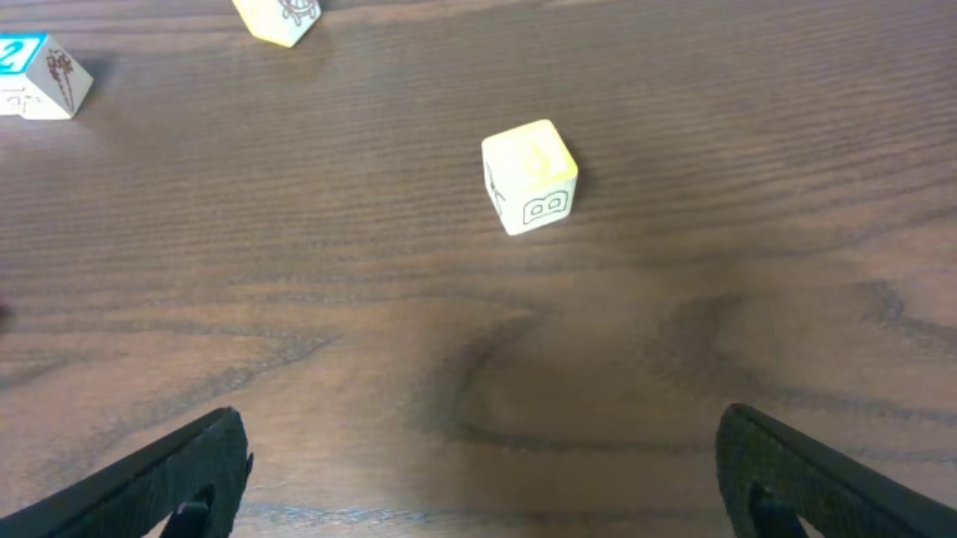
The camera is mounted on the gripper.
fingertip plane to the block located at (527, 157): 12cm
the cube located at (284, 21) depth value: 26cm
TCP aim correction toward the cube located at (284, 21): 10cm left and 8cm up
